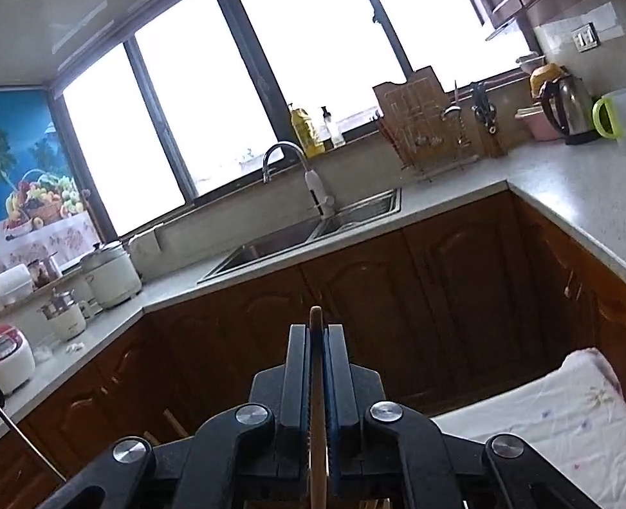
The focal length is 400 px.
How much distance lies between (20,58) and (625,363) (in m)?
2.706

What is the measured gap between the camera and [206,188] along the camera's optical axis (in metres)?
2.094

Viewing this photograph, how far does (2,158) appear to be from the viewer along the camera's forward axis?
1.622m

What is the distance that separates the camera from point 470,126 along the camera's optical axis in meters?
1.394

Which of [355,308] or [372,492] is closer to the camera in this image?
[372,492]

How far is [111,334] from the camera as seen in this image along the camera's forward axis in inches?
51.55

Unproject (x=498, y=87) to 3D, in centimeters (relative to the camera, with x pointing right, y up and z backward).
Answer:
(76.9, 67.9, -140.6)

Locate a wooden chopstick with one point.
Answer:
(318, 500)

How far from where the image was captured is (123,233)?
89.87 inches

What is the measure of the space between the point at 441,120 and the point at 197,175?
1.322 metres

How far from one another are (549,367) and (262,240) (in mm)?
1332

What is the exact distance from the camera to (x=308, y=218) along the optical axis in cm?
179.9

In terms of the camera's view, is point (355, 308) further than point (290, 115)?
No

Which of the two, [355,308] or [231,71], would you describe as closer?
[355,308]

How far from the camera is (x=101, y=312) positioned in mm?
1740

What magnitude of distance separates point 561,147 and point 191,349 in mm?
1560

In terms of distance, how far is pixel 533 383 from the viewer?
1.477 ft

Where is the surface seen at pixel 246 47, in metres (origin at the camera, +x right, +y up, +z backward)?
(-0.339, 1.041, -1.788)
